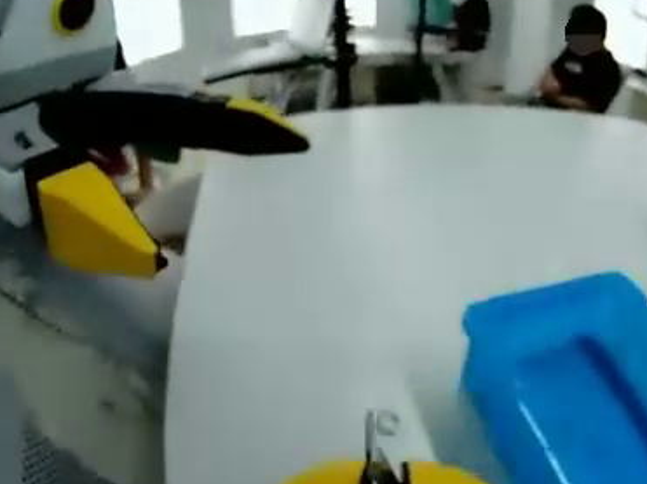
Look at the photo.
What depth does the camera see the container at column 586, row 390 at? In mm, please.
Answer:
166 millimetres
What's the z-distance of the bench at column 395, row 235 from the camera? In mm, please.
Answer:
321 millimetres
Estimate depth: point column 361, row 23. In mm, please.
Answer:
3578 millimetres
